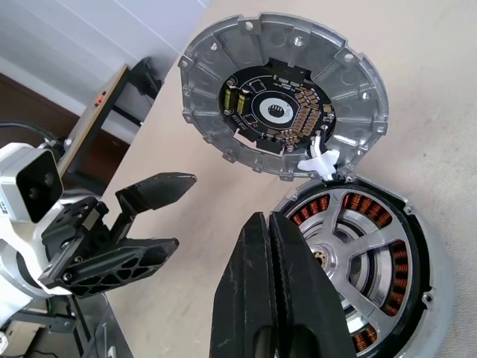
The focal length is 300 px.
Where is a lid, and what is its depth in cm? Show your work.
Pixel: (279, 93)
Endpoints: (183, 103), (384, 89)
Size in pixels = √((384 - 183)² + (103 - 89)²) = 201 px
Real size ≈ 8.8 cm
Distance = focal length × real size / size in pixels = 300 × 8.8 / 201 = 13.1 cm
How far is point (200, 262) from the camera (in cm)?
24.6
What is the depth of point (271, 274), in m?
0.070
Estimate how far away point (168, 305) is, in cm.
25.4
